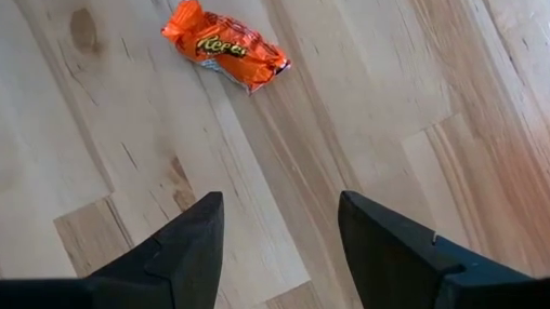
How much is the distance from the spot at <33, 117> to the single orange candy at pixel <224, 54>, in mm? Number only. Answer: 128
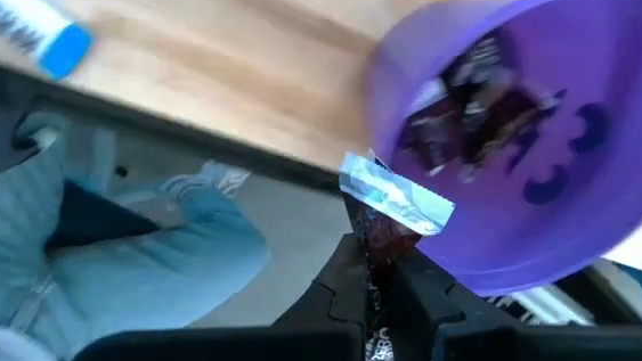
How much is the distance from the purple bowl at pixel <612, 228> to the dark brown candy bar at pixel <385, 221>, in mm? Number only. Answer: 162
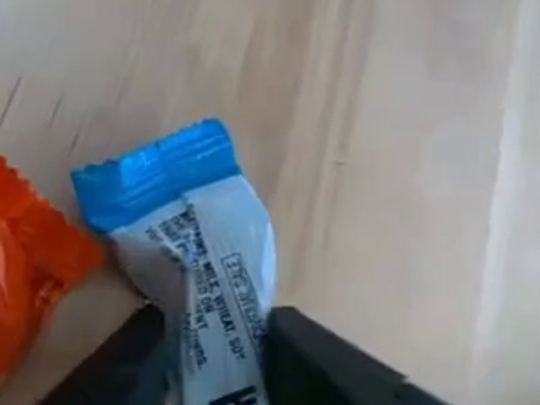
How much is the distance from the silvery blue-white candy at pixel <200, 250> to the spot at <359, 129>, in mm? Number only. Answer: 58
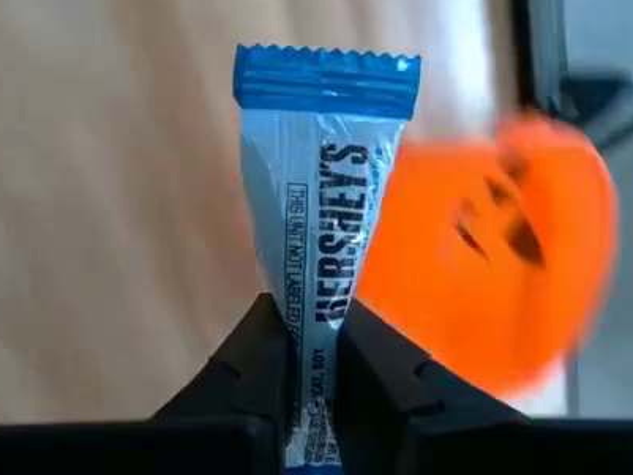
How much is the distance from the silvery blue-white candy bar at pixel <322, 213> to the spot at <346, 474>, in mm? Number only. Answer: 43
